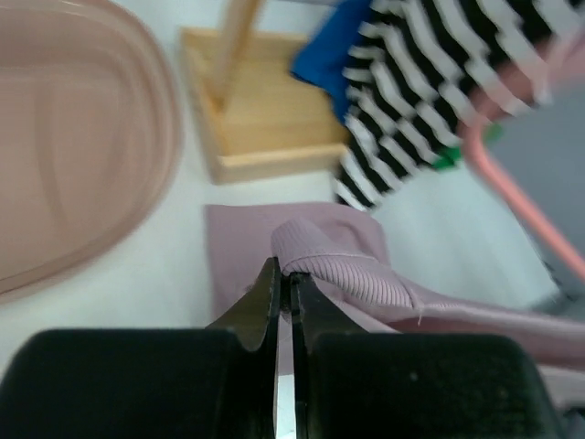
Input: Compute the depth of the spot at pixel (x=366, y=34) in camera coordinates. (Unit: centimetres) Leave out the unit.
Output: 56.9
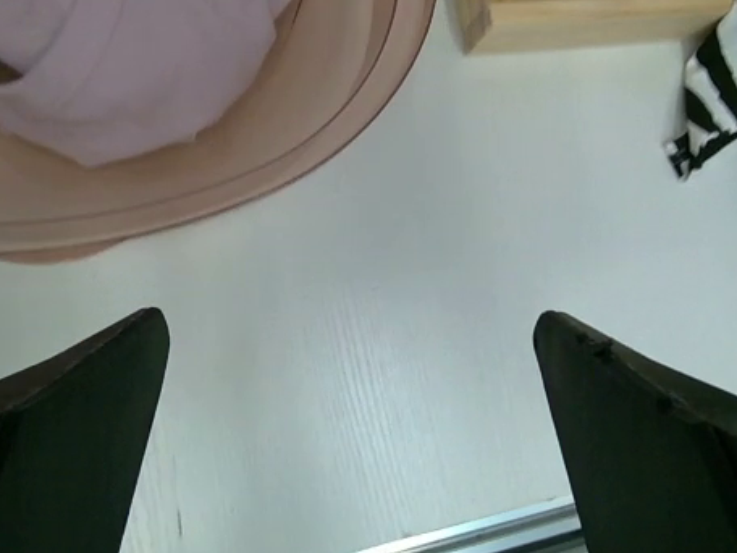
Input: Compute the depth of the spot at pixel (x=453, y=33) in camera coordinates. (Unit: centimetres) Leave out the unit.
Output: 45.2
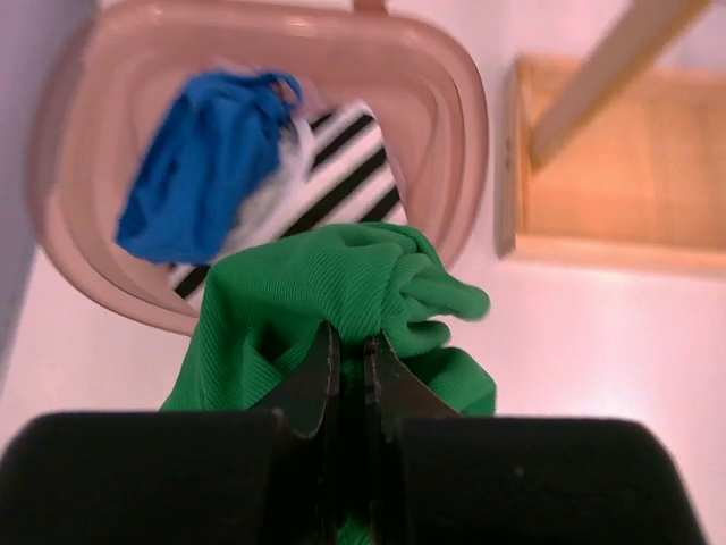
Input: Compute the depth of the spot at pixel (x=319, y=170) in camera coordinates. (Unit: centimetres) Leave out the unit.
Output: 40.5
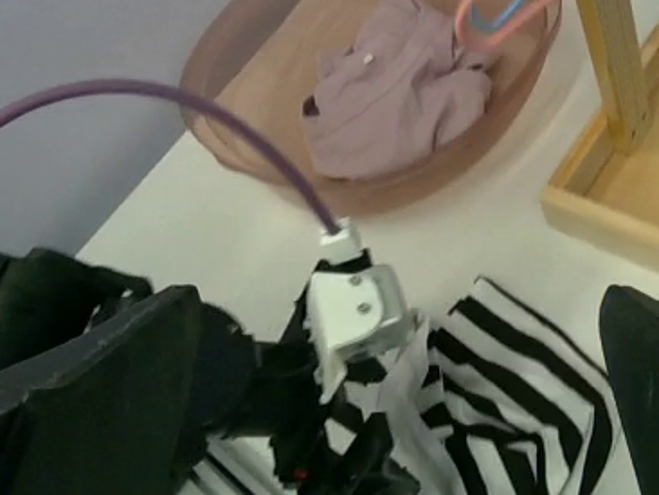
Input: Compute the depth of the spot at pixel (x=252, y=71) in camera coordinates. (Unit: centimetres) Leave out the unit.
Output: 88.6
